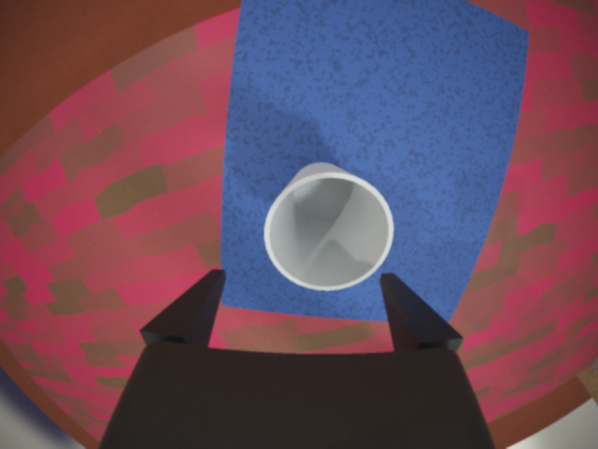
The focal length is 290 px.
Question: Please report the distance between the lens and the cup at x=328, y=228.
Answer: ~10.3 inches

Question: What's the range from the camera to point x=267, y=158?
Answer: ~10.2 inches

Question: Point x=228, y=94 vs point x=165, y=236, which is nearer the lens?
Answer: point x=228, y=94

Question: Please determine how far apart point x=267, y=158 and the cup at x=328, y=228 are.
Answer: ~3.3 inches

